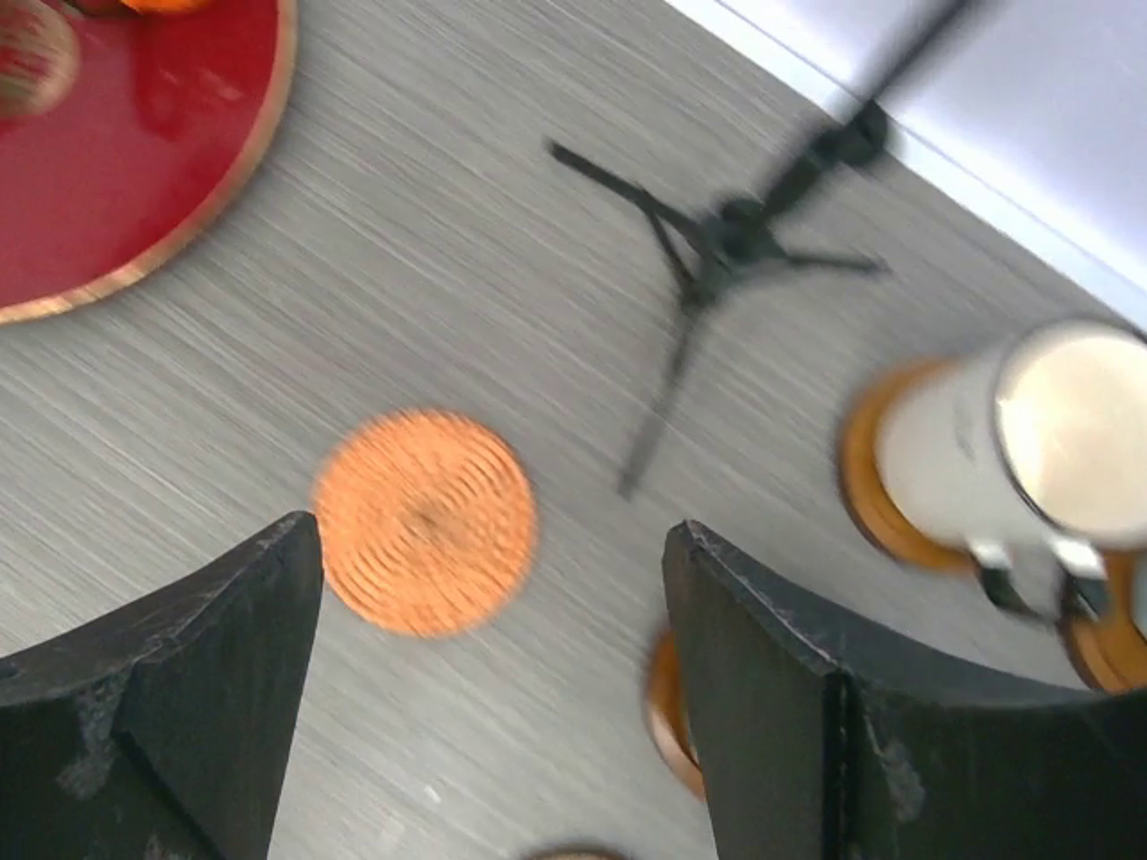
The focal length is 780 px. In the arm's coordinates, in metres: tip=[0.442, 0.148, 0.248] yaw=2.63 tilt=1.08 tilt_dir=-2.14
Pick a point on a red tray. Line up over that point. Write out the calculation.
Red tray: at (0, 160)
Where the gripper would land: (452, 572)
Gap right in the picture ~ -0.229 m
Gap up in the picture ~ 0.204 m
Picture right, in the arm's axes = (cos(yaw), sin(yaw)) = (cos(2.63), sin(2.63)) = (-0.872, 0.490)
Picture up, in the arm's axes = (-sin(yaw), cos(yaw)) = (-0.490, -0.872)
Move = gap right * picture right + gap up * picture up = -0.229 * (-0.872, 0.490) + 0.204 * (-0.490, -0.872) = (0.100, -0.290) m
Target = tip + move = (0.442, 0.148) + (0.100, -0.290) = (0.542, -0.142) m
Distance to move = sqrt(0.100**2 + (-0.290)**2) = 0.307 m
Lined up before the move (within 0.02 m)? 0.307 >= 0.02, so no
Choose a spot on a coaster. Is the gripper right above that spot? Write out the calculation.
Coaster: at (423, 491)
Where the gripper would land: (452, 572)
Gap right in the picture ~ -0.014 m
Gap up in the picture ~ 0.038 m
Picture right, in the arm's axes = (cos(yaw), sin(yaw)) = (cos(2.63), sin(2.63)) = (-0.872, 0.490)
Picture up, in the arm's axes = (-sin(yaw), cos(yaw)) = (-0.490, -0.872)
Move = gap right * picture right + gap up * picture up = -0.014 * (-0.872, 0.490) + 0.038 * (-0.490, -0.872) = (-0.006, -0.040) m
Target = tip + move = (0.442, 0.148) + (-0.006, -0.040) = (0.436, 0.108) m
Distance to move = sqrt((-0.006)**2 + (-0.040)**2) = 0.040 m
Lined up (within 0.02 m)? 0.040 >= 0.02, so no
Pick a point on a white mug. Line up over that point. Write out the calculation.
White mug: at (1040, 447)
Where the gripper would land: (452, 572)
Gap right in the picture ~ 0.232 m
Gap up in the picture ~ 0.046 m
Picture right, in the arm's axes = (cos(yaw), sin(yaw)) = (cos(2.63), sin(2.63)) = (-0.872, 0.490)
Picture up, in the arm's axes = (-sin(yaw), cos(yaw)) = (-0.490, -0.872)
Move = gap right * picture right + gap up * picture up = 0.232 * (-0.872, 0.490) + 0.046 * (-0.490, -0.872) = (-0.225, 0.074) m
Target = tip + move = (0.442, 0.148) + (-0.225, 0.074) = (0.217, 0.222) m
Distance to move = sqrt((-0.225)**2 + 0.074**2) = 0.237 m
Lined up before the move (within 0.02 m)? 0.237 >= 0.02, so no
